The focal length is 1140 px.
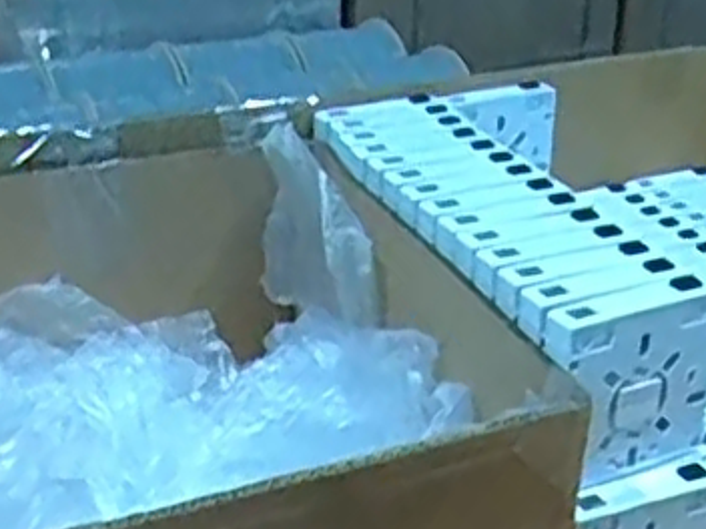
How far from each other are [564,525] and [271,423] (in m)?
0.172

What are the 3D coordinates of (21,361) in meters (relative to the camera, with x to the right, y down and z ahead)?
(-0.192, 0.056, 0.664)

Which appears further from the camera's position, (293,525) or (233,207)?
(233,207)

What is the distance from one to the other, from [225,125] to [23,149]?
0.392 ft

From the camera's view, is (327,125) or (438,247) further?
(327,125)

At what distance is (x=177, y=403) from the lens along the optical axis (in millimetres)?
602

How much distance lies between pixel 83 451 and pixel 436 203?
218 mm

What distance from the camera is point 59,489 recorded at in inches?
17.12

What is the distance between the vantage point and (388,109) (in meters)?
0.718

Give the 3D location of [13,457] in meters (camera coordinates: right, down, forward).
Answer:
(-0.170, 0.097, 0.574)

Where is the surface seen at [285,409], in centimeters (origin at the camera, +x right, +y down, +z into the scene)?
(-3.6, 7.7, 60.1)

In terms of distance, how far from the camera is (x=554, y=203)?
59.8 cm

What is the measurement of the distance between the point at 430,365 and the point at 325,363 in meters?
0.072

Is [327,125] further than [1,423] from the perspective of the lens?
Yes

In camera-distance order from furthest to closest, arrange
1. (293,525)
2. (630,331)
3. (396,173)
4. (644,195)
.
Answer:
(644,195), (396,173), (630,331), (293,525)

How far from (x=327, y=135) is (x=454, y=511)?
12.10 inches

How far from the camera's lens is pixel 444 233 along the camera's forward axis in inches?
22.80

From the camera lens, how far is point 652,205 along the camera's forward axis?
32.70 inches

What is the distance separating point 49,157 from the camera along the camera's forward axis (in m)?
0.654

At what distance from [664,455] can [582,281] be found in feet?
0.312

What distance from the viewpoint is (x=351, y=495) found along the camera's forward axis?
43.0 cm

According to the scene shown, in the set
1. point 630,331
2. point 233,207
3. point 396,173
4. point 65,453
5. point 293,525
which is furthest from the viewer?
point 233,207

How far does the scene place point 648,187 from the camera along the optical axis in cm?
86.4
